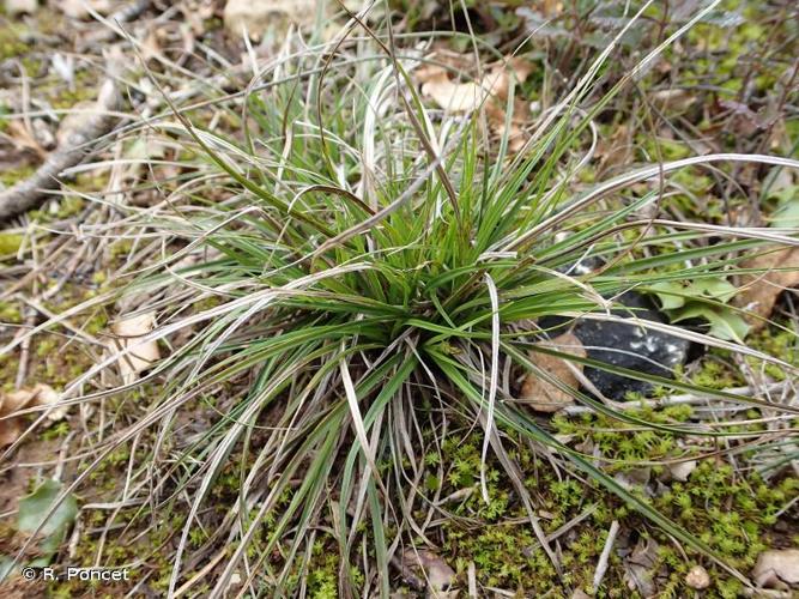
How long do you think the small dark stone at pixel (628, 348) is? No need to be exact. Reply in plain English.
Probably 50 millimetres.

